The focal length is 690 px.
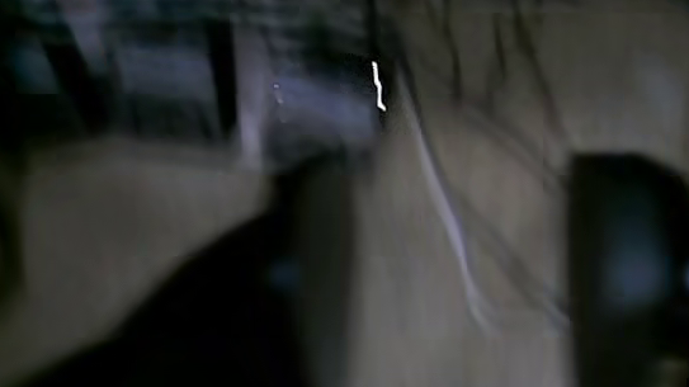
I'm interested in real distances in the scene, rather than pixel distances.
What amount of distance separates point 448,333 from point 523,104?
0.294m

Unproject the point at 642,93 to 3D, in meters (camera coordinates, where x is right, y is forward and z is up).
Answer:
(0.291, 0.641, 0.099)

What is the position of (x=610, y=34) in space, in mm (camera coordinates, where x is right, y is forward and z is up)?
(252, 629, 151)

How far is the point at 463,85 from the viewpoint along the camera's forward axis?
2.269ft

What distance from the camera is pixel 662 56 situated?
2.034ft

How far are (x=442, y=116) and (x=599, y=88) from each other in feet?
0.530

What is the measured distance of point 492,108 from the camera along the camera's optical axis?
0.693m

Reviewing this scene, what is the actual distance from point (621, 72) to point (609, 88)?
18mm

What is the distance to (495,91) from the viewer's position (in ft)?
2.246

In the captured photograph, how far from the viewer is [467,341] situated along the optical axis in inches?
31.87

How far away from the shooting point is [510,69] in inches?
26.46

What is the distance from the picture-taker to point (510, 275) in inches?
30.01

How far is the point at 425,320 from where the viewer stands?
81.6 cm

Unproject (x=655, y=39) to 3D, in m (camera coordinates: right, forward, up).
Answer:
(0.292, 0.617, 0.146)

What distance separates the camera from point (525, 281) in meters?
0.759
